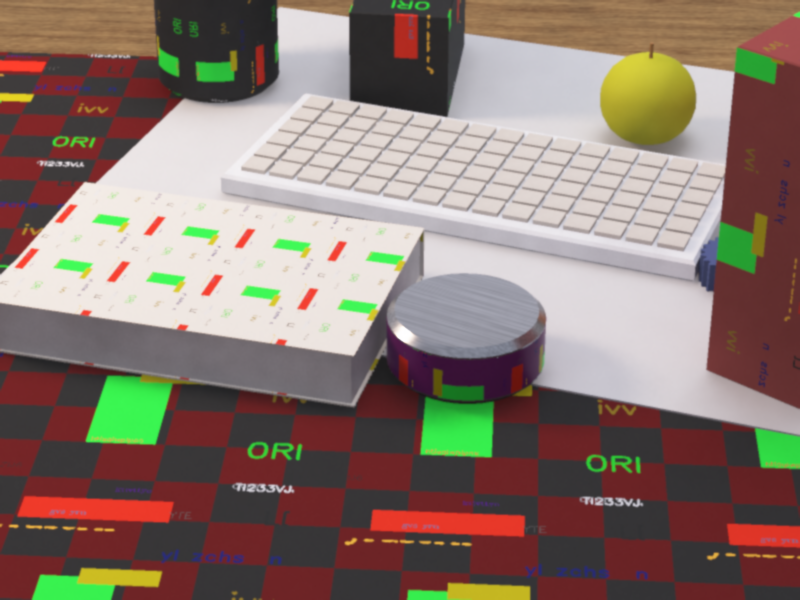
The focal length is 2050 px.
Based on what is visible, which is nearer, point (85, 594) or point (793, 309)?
point (85, 594)

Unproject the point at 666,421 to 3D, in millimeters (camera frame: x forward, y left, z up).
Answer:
(1063, -138, -63)

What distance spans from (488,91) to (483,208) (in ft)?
0.667

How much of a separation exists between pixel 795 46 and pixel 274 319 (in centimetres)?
30.4

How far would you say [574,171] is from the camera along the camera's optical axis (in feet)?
4.157

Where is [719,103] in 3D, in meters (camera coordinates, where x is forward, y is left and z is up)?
(1.392, -0.217, 0.134)

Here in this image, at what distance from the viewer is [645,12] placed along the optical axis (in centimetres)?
315.9

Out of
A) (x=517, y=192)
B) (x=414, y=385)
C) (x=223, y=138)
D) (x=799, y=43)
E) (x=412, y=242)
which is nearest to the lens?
(x=799, y=43)

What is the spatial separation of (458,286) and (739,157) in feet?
0.565

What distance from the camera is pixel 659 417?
106.6cm

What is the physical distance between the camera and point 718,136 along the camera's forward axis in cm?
134.8

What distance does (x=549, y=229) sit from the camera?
1.209 m

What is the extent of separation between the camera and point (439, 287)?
1.108m

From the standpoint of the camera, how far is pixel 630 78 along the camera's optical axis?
4.282 ft

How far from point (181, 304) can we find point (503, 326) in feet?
0.569

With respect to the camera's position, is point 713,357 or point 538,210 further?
point 538,210

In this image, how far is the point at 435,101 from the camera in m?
1.363
